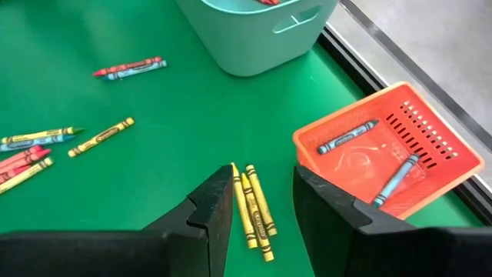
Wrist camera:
Operator: right or left: where does the yellow crayon seen at (127, 123) have to go to get to the blue crayon seen at (410, 161)?
Robot: right
Operator: Toward the orange tray seen at (359, 165): must the yellow crayon seen at (127, 123) shift left or right in the frame?
Robot: right
Operator: Going by the photo, to move the yellow crayon seen at (127, 123) to where the blue-grey crayon seen at (354, 133) is, would you go right or left?
Robot: right
